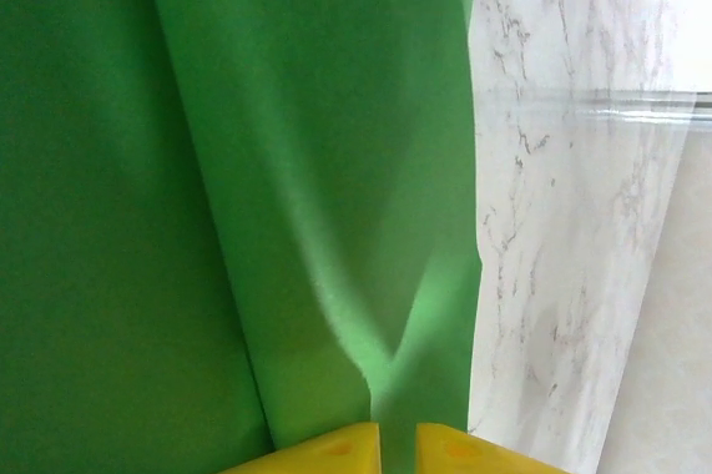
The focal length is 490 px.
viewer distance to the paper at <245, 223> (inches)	2.6
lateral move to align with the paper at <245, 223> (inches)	left 0.8
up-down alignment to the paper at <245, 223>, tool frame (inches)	up 1.9
